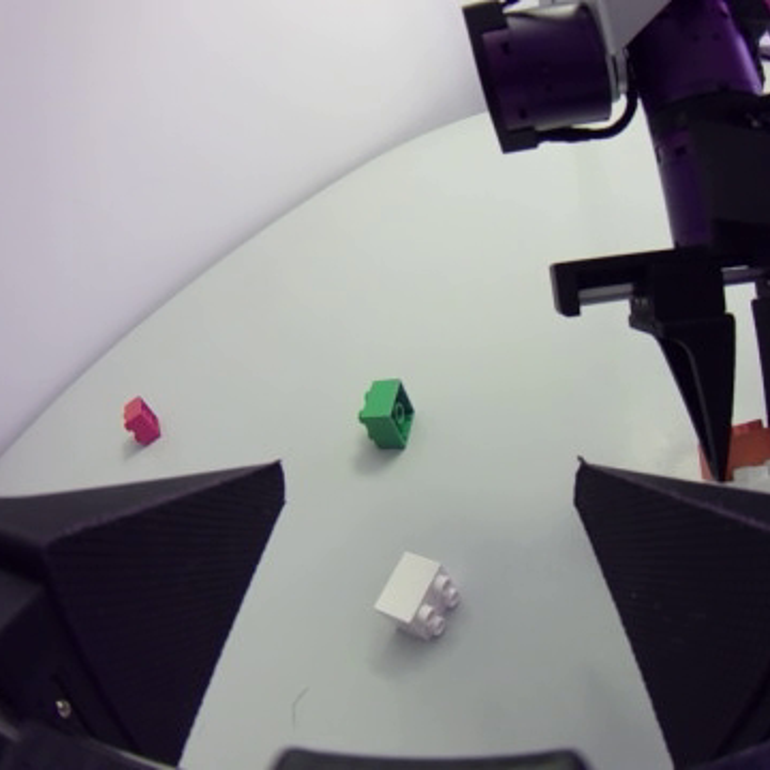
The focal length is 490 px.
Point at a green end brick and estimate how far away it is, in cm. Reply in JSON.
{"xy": [386, 416], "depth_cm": 28.2}
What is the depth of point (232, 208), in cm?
67.3
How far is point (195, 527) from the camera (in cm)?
7.1
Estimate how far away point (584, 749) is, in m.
0.141
